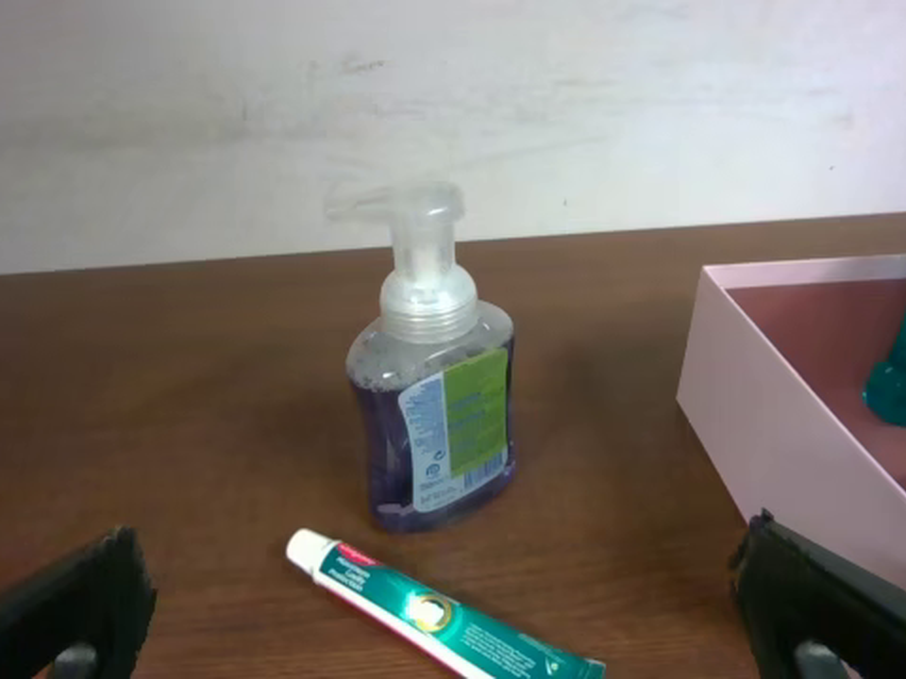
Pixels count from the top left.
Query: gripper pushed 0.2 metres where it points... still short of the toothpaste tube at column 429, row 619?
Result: No
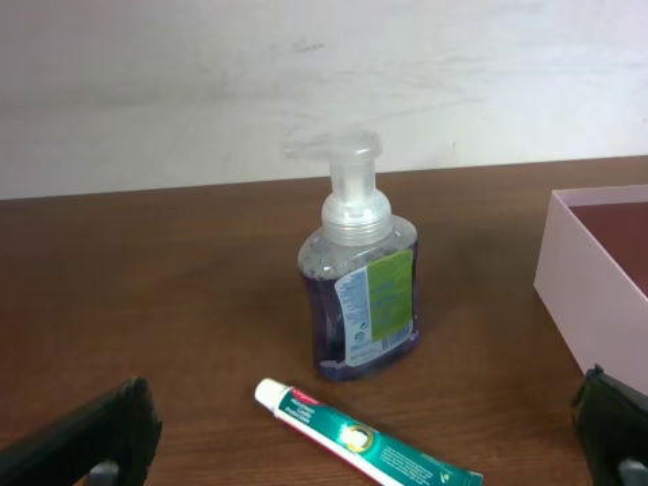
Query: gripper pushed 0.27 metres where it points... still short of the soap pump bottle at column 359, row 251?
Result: No
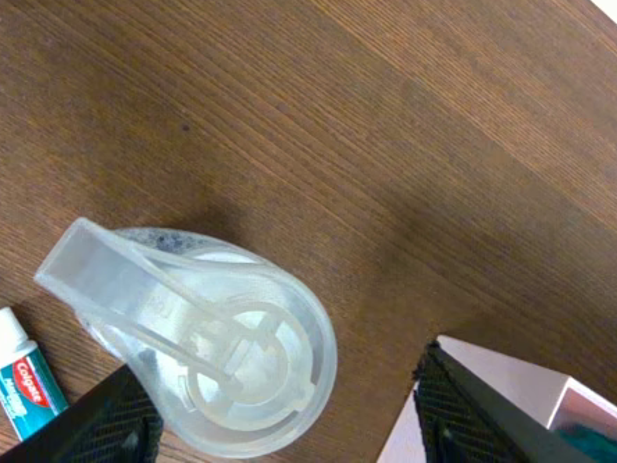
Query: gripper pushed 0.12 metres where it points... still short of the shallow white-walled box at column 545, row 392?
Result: No
